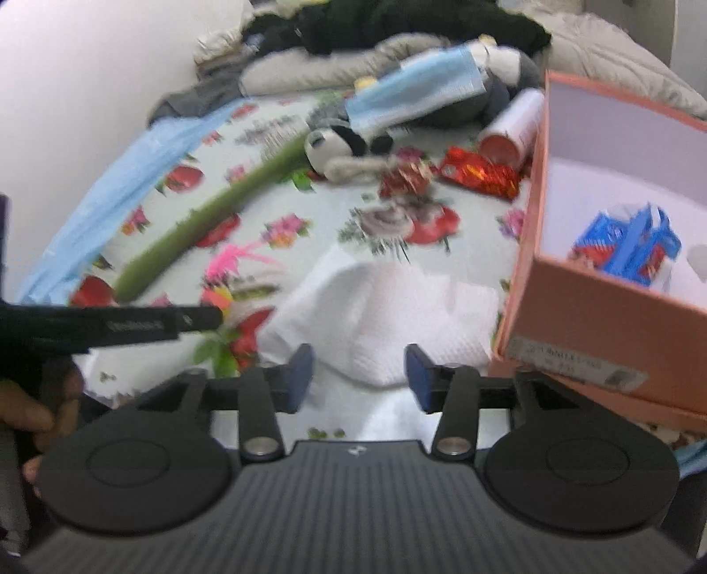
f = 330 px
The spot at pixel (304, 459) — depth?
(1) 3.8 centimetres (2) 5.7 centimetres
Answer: 2
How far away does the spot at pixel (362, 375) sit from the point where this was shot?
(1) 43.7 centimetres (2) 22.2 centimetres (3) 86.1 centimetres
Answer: 2
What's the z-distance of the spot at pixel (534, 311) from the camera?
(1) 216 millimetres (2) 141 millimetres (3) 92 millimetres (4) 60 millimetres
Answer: 2
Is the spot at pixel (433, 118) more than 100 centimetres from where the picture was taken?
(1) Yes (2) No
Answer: 2
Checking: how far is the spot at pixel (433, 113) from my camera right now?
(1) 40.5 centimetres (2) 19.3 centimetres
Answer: 1
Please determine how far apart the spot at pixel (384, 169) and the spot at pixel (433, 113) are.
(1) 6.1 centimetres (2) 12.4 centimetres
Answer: 2
